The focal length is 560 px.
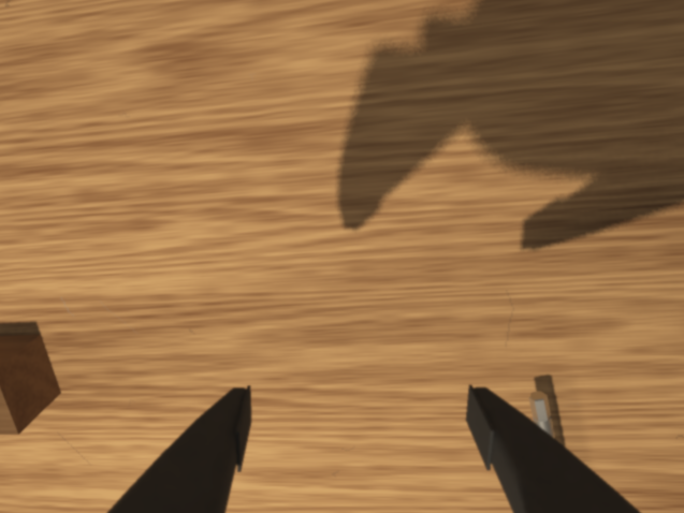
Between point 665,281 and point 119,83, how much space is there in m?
0.214

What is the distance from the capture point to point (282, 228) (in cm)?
22.0

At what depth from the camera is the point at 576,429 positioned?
0.770 ft

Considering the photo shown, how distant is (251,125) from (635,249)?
147mm

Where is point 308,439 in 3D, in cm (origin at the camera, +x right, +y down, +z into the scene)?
(-1.5, 8.4, 25.7)

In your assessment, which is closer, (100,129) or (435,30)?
(435,30)

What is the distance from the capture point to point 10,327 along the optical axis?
25.7 cm

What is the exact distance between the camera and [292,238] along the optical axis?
0.726 feet

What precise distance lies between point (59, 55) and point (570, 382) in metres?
0.234

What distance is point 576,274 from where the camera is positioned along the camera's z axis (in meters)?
0.210

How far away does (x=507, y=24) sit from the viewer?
18.3 cm

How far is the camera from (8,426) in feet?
0.782

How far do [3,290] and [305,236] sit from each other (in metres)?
0.141

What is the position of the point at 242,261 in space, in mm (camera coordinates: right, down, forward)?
(-41, 2, 228)

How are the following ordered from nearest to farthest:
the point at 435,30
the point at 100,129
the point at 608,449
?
the point at 435,30 → the point at 100,129 → the point at 608,449

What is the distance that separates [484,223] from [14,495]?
28.1 cm

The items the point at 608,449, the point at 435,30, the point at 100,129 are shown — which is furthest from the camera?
the point at 608,449

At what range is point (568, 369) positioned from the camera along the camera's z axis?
0.225 meters

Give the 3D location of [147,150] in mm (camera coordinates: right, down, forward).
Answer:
(-75, -41, 216)

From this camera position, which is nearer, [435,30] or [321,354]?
[435,30]

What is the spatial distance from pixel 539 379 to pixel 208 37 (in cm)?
18.3

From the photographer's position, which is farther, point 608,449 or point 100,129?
point 608,449

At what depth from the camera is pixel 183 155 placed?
0.215 meters
